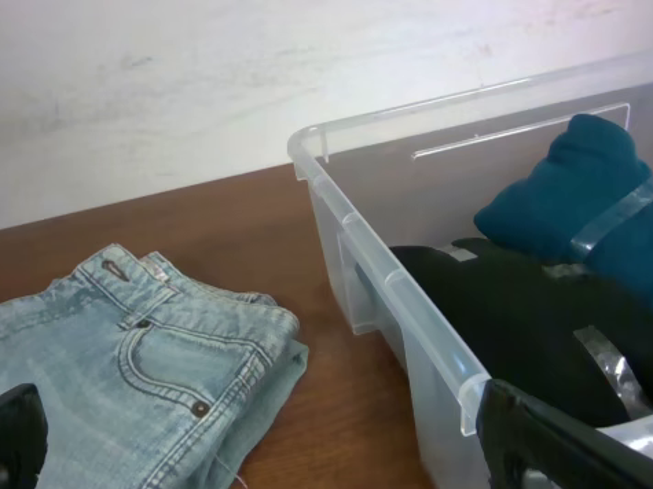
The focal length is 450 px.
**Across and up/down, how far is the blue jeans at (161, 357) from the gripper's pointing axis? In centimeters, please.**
The alignment correction needed for the blue jeans at (161, 357) in the gripper frame is 7.0 centimeters to the left and 12.6 centimeters down.

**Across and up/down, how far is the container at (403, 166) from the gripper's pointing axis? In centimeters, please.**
The alignment correction needed for the container at (403, 166) in gripper coordinates is 11.0 centimeters to the right and 2.7 centimeters down.

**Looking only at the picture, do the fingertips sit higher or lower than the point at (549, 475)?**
The fingertips are higher in the picture.

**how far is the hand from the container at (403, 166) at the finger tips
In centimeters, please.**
Something like 30.3 centimeters.

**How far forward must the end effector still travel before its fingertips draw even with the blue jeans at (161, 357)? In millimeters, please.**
About 167 millimeters.

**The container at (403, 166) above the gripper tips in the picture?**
Yes.

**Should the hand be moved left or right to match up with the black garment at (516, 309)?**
Right, I think.

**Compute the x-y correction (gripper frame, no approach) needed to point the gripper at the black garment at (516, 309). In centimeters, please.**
Shift 13.7 centimeters to the right and 6.5 centimeters down.

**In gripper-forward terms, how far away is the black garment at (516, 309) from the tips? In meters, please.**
0.133 meters in the pointing direction.

